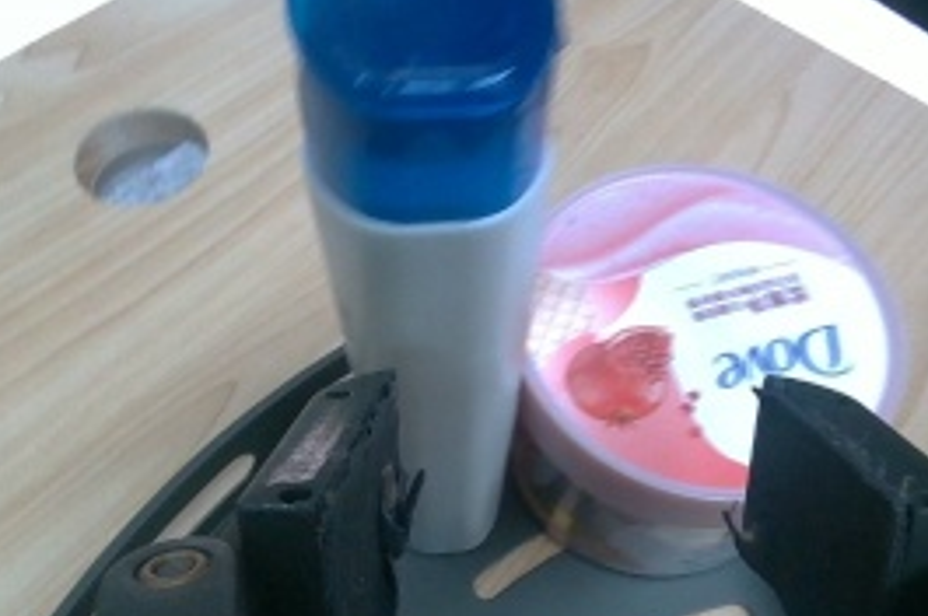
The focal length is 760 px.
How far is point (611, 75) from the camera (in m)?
0.324
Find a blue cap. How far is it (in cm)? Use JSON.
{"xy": [428, 61], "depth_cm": 8.1}
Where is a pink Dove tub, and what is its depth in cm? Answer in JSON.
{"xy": [712, 292], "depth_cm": 18.6}
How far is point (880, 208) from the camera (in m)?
0.299
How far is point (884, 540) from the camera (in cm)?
7.6
